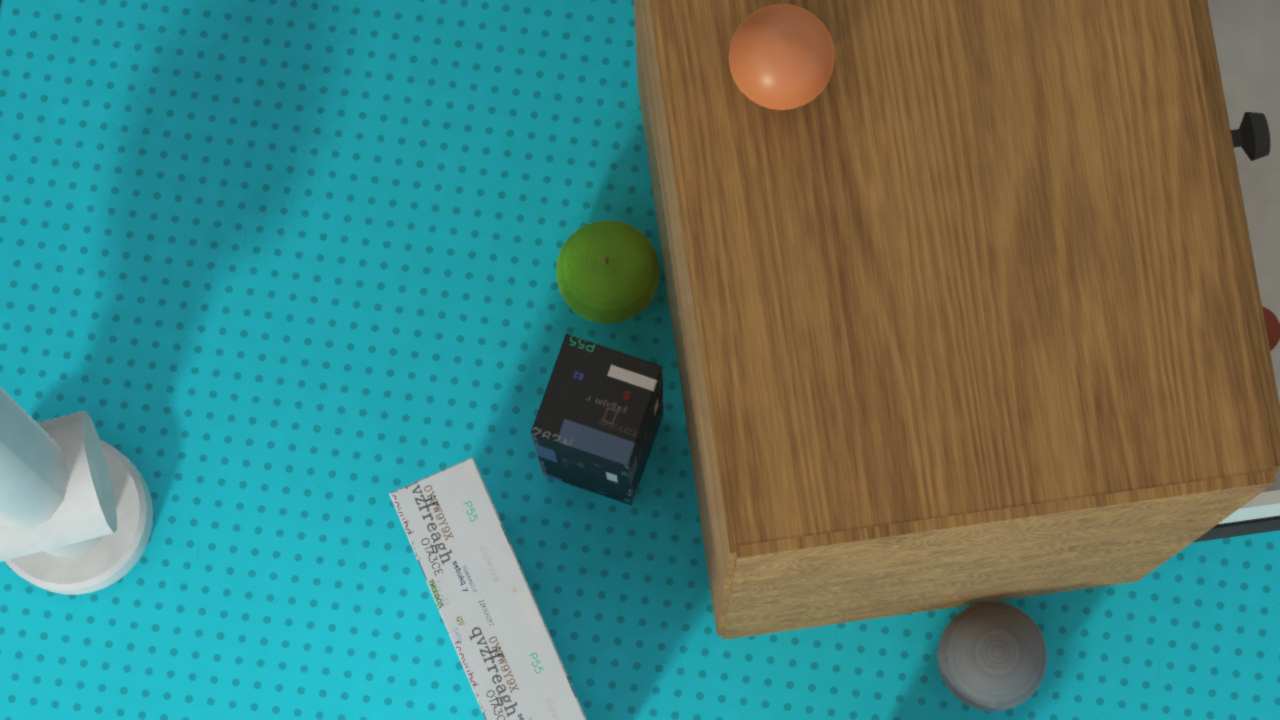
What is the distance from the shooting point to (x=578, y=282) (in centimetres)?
210.9

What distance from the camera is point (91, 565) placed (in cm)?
210.3

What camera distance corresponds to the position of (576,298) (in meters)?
2.12

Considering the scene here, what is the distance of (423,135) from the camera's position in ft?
7.18

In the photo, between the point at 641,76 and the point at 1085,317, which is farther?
the point at 641,76

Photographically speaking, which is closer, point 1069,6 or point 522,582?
point 1069,6

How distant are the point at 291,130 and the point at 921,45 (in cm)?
64.6

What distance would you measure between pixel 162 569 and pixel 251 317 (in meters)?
0.19

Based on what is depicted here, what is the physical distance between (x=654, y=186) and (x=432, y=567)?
1.284 ft

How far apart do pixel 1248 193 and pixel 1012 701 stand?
374mm

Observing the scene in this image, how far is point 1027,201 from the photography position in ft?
5.48

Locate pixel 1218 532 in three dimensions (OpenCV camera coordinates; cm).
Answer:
(37.2, 11.1, 198.6)

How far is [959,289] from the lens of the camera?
1.66 m

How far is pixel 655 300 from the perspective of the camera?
2.17 m

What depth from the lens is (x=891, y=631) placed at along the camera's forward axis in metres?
2.12

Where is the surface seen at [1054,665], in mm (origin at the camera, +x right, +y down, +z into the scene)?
(284, 210, 2119)

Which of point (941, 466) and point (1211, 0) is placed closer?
point (941, 466)

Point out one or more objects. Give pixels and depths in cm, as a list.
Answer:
- box (599, 419): 195.5 cm
